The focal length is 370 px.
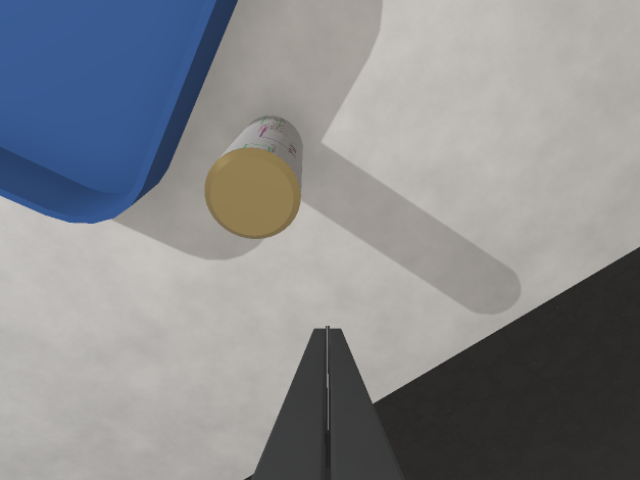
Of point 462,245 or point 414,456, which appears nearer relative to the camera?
point 462,245

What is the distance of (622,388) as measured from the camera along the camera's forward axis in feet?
5.19

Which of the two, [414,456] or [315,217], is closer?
[315,217]

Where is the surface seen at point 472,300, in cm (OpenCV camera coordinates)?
(16.6, 6.7, 40.1)

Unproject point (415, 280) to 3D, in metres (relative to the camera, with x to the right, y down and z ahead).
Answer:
(0.101, 0.043, 0.387)

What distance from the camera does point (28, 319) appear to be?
39.2cm

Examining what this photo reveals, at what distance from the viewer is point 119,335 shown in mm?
405

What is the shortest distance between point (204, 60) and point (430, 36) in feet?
0.57

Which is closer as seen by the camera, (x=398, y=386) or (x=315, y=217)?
(x=315, y=217)

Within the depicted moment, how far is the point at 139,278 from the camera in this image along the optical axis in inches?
14.75

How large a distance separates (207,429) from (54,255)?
0.28 meters

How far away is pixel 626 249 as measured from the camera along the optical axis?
1.245 feet

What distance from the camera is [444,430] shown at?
166.1 cm

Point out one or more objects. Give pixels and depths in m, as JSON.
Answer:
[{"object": "can", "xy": [257, 180], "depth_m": 0.197}]

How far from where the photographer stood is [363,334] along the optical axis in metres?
0.42

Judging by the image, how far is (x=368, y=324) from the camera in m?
0.41

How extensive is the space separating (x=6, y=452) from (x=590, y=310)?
1698mm

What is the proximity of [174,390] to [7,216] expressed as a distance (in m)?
0.25
